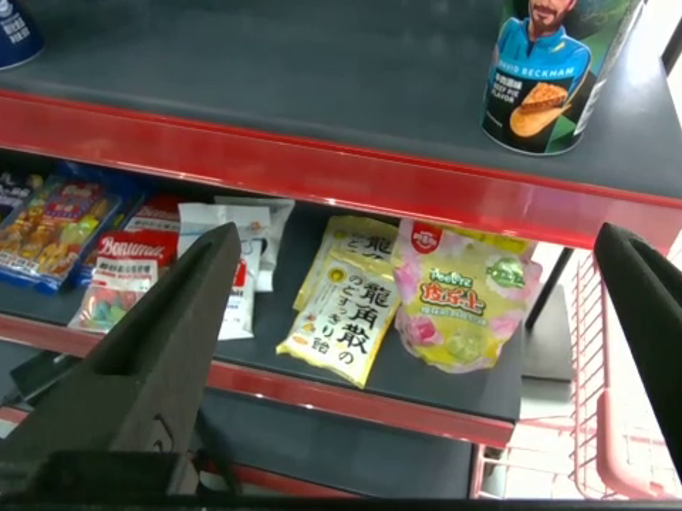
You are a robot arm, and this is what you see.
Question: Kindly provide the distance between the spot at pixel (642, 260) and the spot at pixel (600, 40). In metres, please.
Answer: Close to 0.175 m.

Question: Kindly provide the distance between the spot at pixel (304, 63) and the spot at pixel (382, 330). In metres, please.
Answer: Close to 0.407 m.

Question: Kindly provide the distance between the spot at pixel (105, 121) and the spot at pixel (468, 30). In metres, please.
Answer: Close to 0.290 m.

